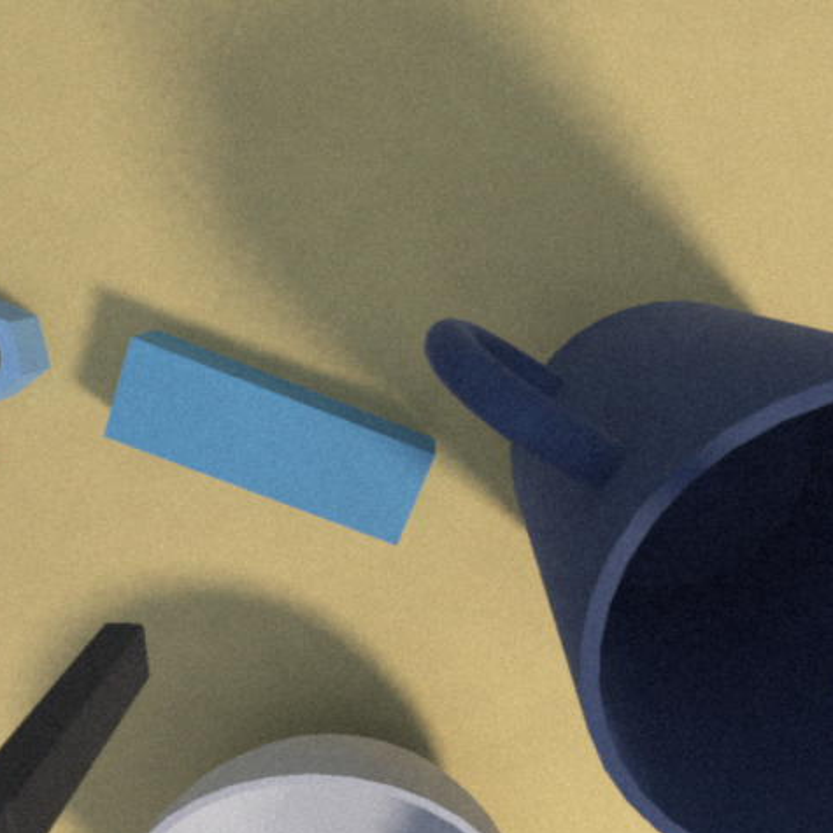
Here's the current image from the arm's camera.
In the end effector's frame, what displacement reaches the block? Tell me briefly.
0.055 meters left, 0.011 meters up and 0.083 meters forward to reach the block.

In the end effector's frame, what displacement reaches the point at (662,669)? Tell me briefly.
0.047 meters right, 0.040 meters down and 0.050 meters forward to reach the point at (662,669).

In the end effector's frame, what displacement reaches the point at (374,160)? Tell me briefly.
0.026 meters left, 0.083 meters up and 0.099 meters forward to reach the point at (374,160).

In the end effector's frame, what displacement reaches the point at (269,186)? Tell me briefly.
0.055 meters left, 0.076 meters up and 0.099 meters forward to reach the point at (269,186).

